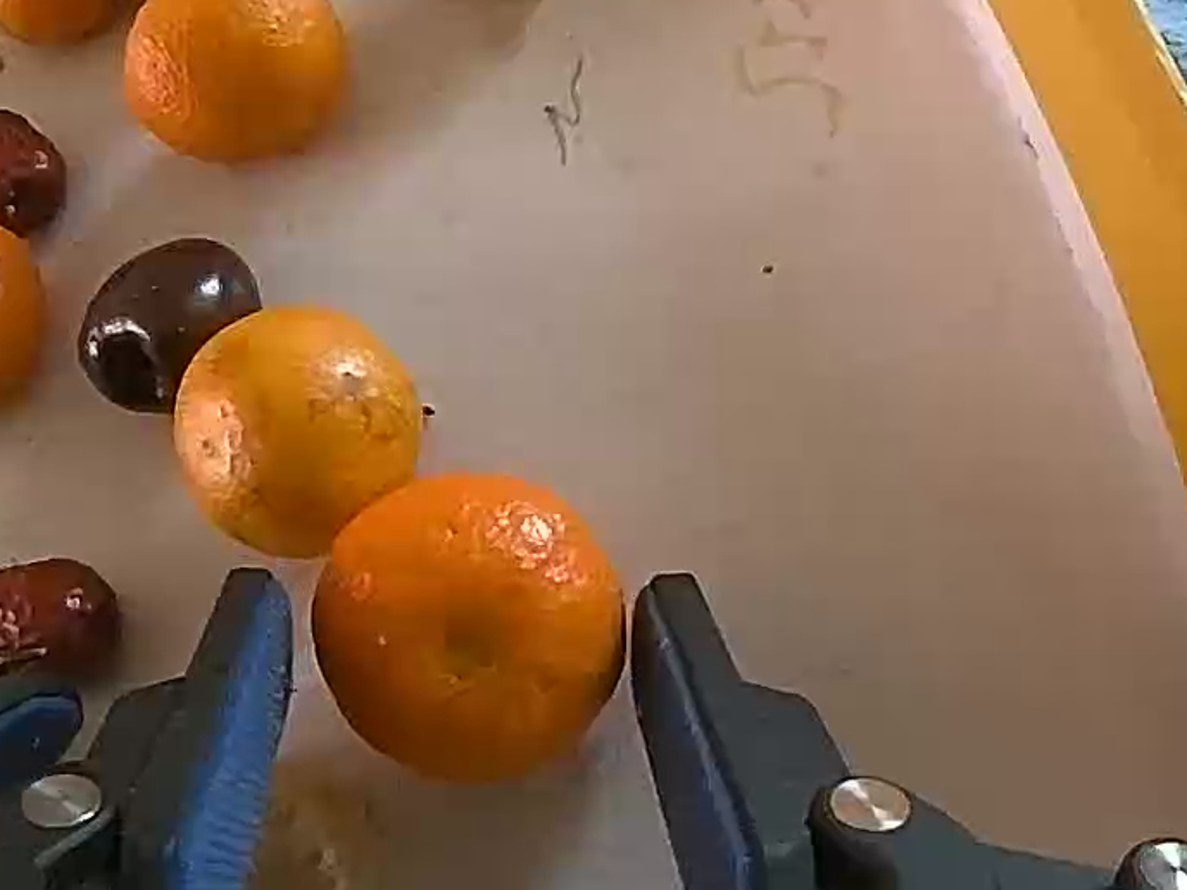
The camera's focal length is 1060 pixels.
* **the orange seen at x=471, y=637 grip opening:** 3.5 cm
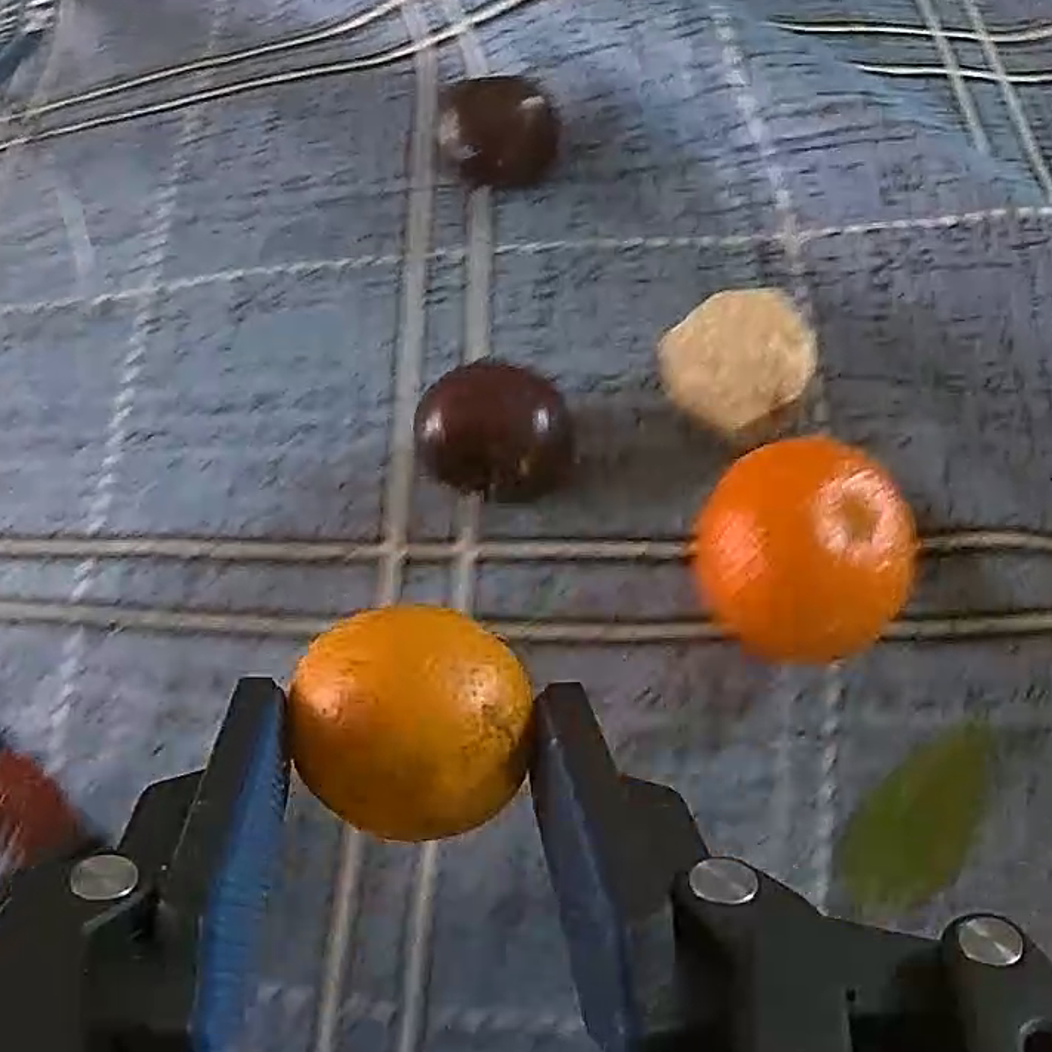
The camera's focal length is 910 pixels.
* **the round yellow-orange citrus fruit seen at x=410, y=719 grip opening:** 3.1 cm
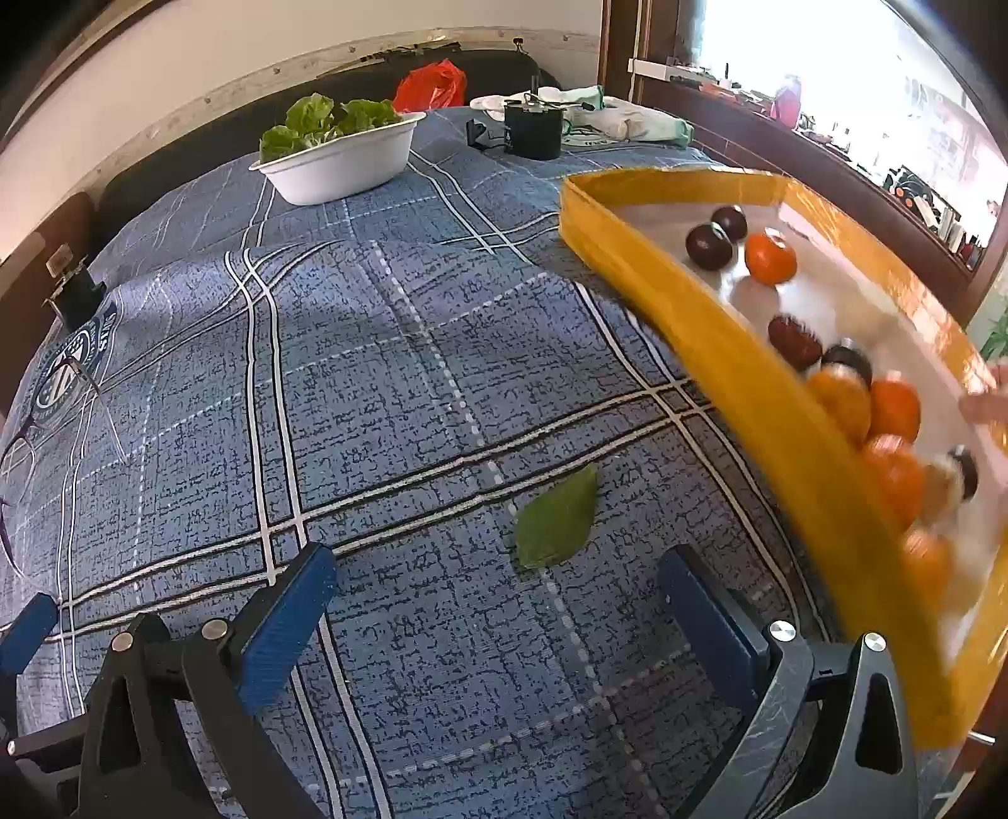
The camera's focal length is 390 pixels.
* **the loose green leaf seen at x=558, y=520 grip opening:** 2.2 cm
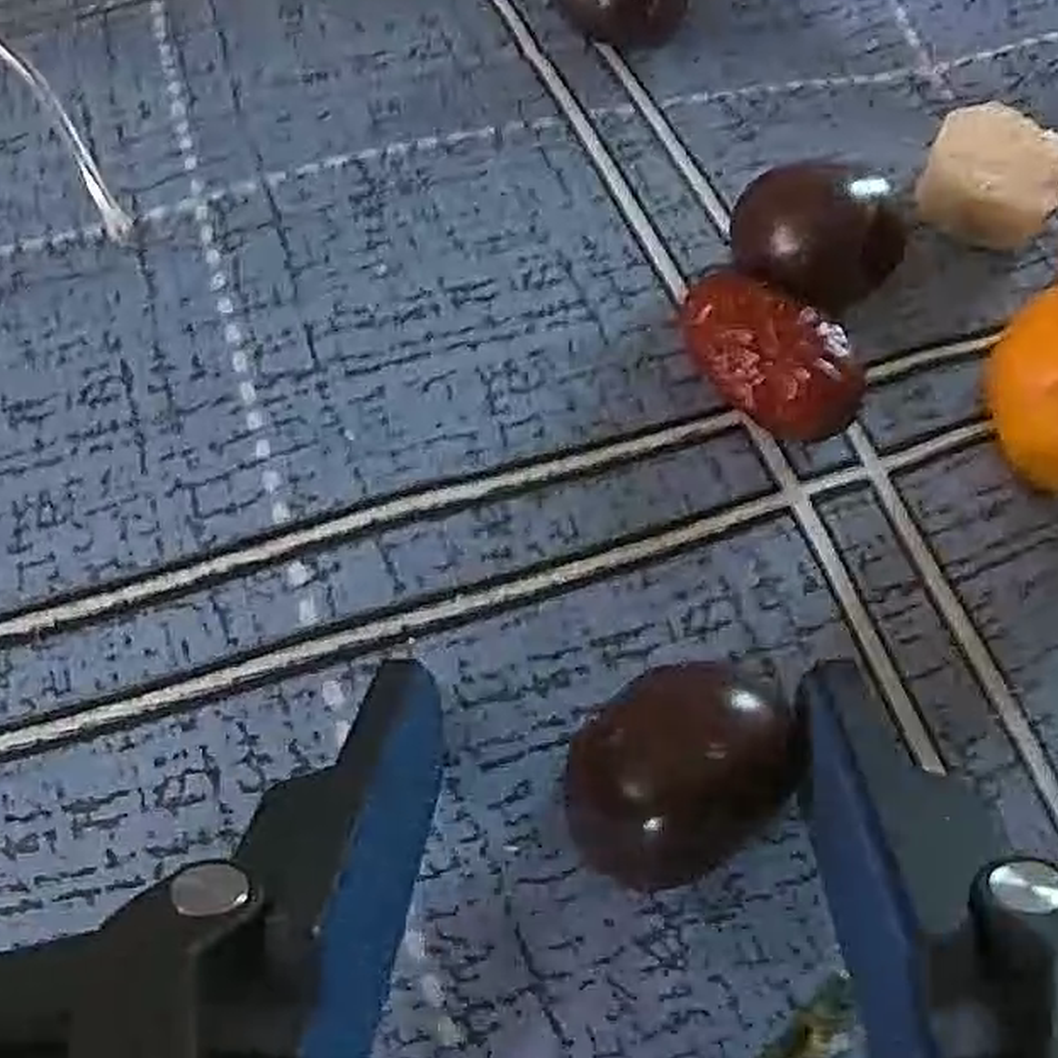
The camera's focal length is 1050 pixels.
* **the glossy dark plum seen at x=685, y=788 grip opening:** 2.9 cm
